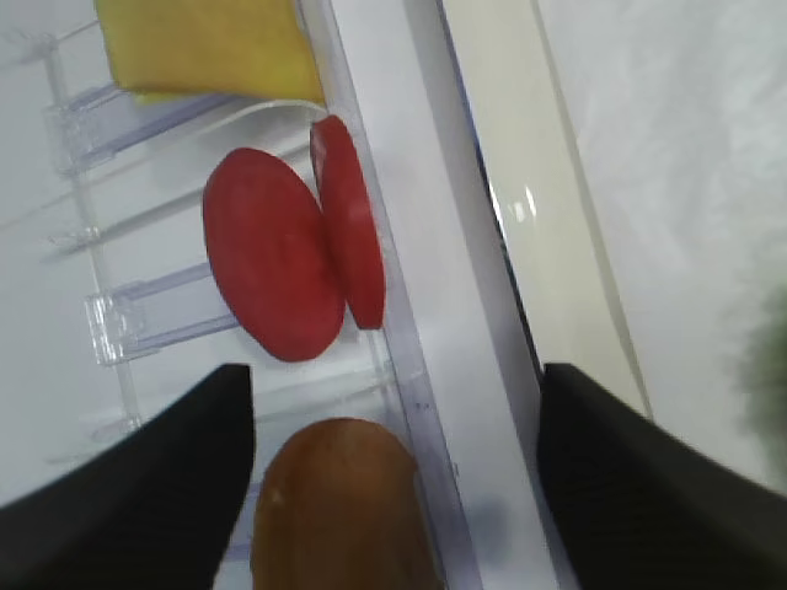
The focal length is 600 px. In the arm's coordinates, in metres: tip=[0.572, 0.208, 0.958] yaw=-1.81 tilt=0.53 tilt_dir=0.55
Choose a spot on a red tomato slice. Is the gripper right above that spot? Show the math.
Red tomato slice: at (266, 239)
Where the gripper would land: (522, 332)
Error right in the picture ≈ -0.085 m
Error up in the picture ≈ 0.038 m
Picture right, in the arm's axes = (cos(yaw), sin(yaw)) = (cos(-1.81), sin(-1.81)) = (-0.237, -0.972)
Picture up, in the arm's axes = (-sin(yaw), cos(yaw)) = (0.972, -0.237)
Move = error right · picture right + error up · picture up = -0.085 · (-0.237, -0.972) + 0.038 · (0.972, -0.237) = (0.057, 0.074) m
Goal = tip + move = (0.572, 0.208) + (0.057, 0.074) = (0.629, 0.282) m
Distance to move = √(0.057² + 0.074²) = 0.093 m
Lined up (within 0.02 m)? 0.093 ≥ 0.02, so no
